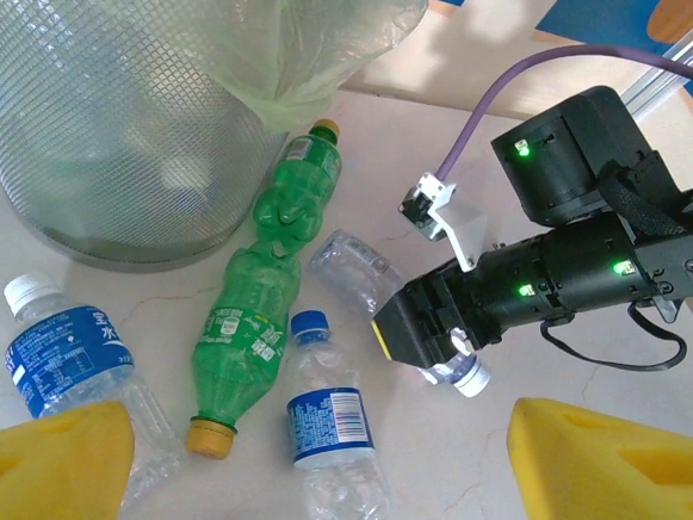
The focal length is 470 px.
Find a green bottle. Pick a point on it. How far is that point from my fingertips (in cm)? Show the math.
Where the fingertips would meet: pixel (319, 424), depth: about 9.4 cm
Green bottle: pixel (241, 346), depth: about 31.5 cm
Ahead = object depth - fingertip depth = 31.5 - 9.4 = 22.1 cm
Right of the fingertips: about -4.9 cm
Down from the fingertips: about 3.0 cm
Total distance = sqrt(ahead^2 + right^2 + down^2) = sqrt(22.1^2 + (-4.9)^2 + 3.0^2) = 22.8 cm
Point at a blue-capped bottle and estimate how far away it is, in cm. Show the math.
Position in the image: (344, 488)
Opposite edges: (290, 430), (364, 412)
Apparent span = sqrt((364 - 290)^2 + (430 - 412)^2) = 76 px
Real span: about 5.3 cm
Distance from the camera = focal length * real span / apparent span = 470 * 5.3 / 76 = 32.8 cm
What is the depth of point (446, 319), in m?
0.33
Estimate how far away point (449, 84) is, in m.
0.68
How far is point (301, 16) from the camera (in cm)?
19.6
